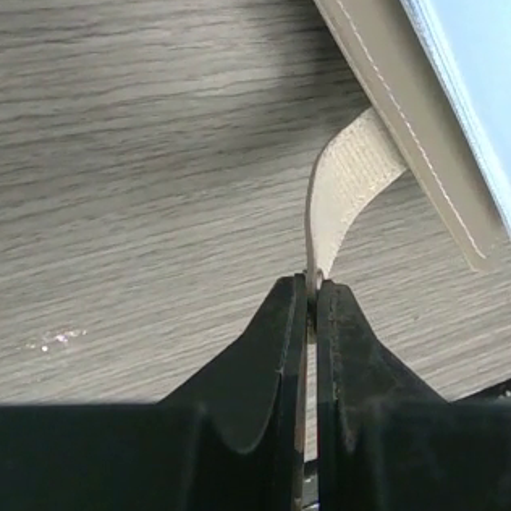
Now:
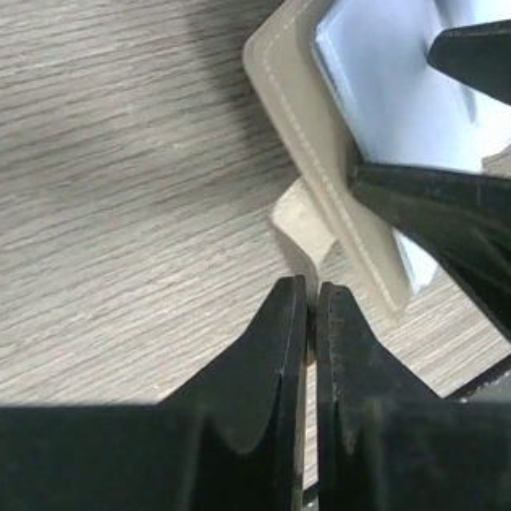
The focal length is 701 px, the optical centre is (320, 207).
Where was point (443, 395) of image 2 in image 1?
out of view
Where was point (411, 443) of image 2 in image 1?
on the gripper
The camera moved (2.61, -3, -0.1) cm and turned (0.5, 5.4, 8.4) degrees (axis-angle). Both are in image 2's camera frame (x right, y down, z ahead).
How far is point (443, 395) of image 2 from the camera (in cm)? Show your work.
Same point in image 1: out of view, so can't triangulate
Depth by eye ≈ 31.6 cm
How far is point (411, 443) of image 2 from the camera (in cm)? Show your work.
Same point in image 1: it moves with the camera, so can't triangulate
Depth by eye ≈ 3.3 cm
